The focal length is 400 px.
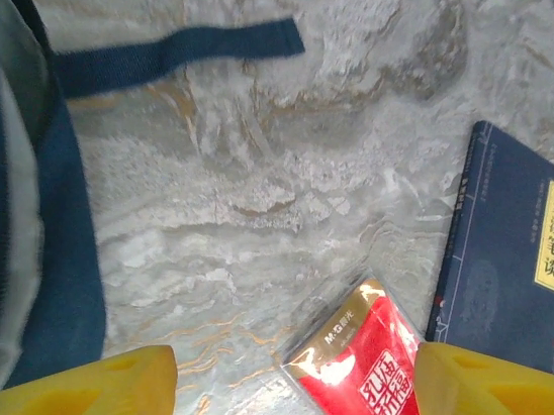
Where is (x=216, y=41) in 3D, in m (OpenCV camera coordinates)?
(-0.035, -0.098, 0.237)

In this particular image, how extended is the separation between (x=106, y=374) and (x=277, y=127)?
19.4 centimetres

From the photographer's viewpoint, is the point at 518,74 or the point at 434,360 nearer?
the point at 434,360

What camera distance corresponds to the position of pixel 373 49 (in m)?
0.286

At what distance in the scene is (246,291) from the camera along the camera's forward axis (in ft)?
0.742

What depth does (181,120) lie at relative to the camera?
22.4 centimetres

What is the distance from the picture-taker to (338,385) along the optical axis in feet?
0.758

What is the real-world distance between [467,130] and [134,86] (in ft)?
0.821

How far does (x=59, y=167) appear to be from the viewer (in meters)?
0.159

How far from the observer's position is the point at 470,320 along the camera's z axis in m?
0.280

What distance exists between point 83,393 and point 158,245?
0.143 metres

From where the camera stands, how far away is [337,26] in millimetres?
276

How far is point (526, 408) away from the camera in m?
0.068

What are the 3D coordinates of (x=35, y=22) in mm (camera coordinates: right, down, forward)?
(-98, -75, 164)

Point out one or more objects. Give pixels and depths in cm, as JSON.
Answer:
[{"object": "red packet", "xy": [364, 374], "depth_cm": 23.9}, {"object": "navy book", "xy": [505, 248], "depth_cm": 30.3}]

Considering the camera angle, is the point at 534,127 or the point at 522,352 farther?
the point at 534,127

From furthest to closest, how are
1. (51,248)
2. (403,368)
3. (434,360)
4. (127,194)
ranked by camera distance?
(403,368), (127,194), (51,248), (434,360)

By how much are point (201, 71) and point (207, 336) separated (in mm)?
150
